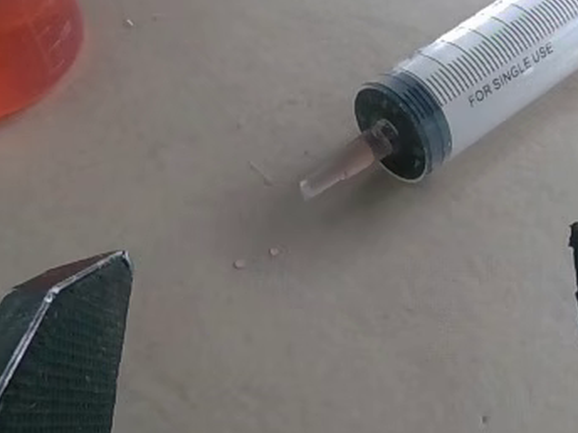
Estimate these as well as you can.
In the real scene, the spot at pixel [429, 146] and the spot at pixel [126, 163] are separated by 10 cm, point to point.
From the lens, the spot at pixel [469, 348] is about 18 cm away.
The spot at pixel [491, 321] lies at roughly 18 cm from the camera.
